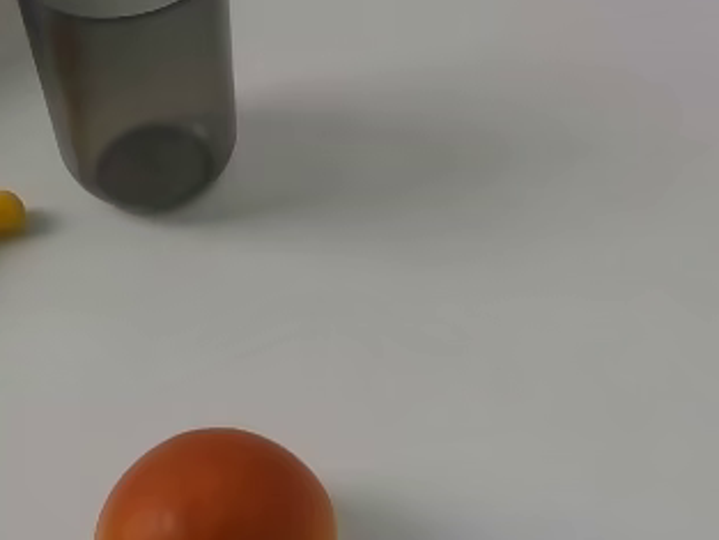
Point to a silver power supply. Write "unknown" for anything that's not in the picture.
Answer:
unknown
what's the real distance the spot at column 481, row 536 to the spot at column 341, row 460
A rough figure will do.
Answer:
49 millimeters
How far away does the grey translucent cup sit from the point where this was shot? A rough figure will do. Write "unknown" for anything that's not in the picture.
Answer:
433 millimeters
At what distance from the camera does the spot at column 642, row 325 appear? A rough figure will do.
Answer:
465 millimeters
